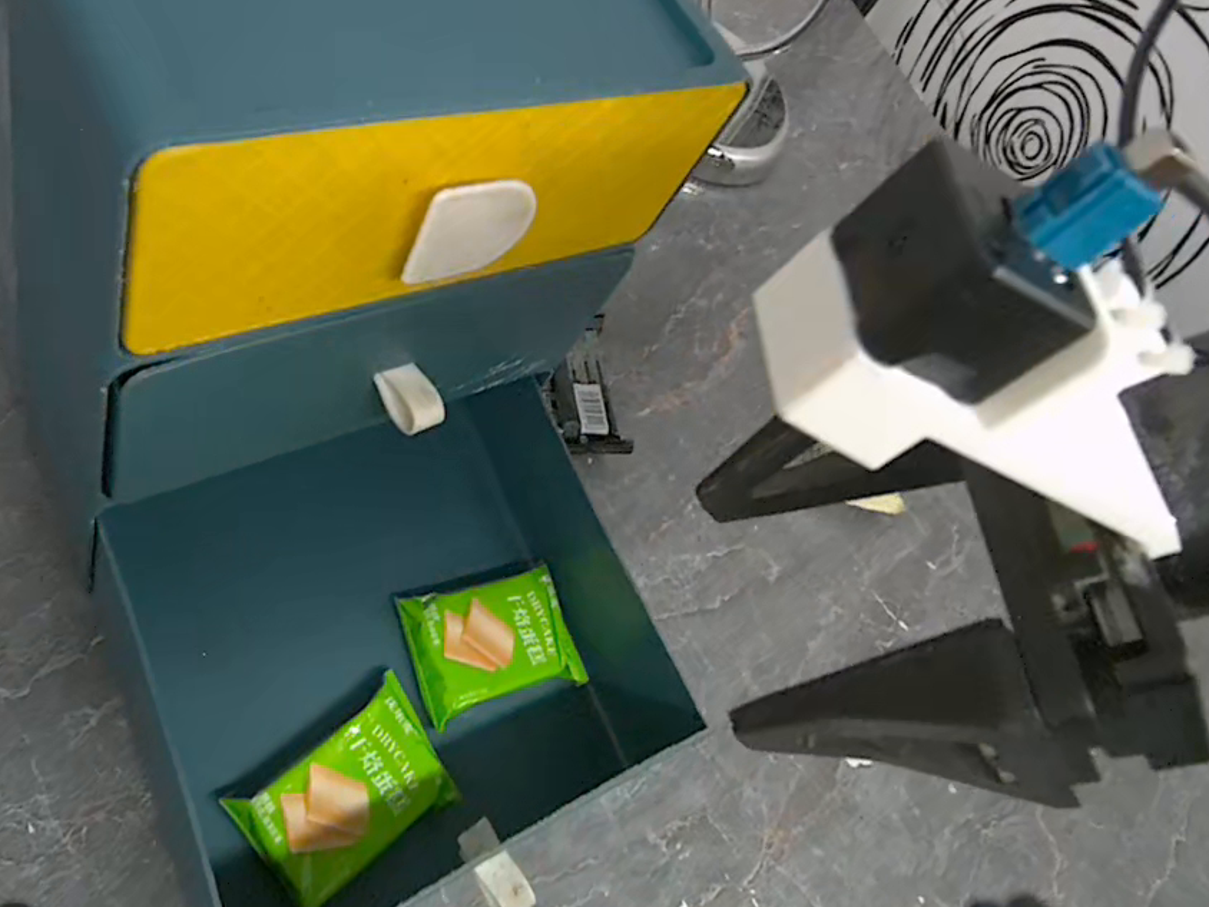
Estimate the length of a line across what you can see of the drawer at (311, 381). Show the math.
True span ≈ 18.2 cm
Edges: (108, 443), (613, 289)
Apparent span = sqrt((613 - 108)^2 + (443 - 289)^2) = 528 px
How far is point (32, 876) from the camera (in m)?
0.312
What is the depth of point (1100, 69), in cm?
76.0
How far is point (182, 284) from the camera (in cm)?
22.9
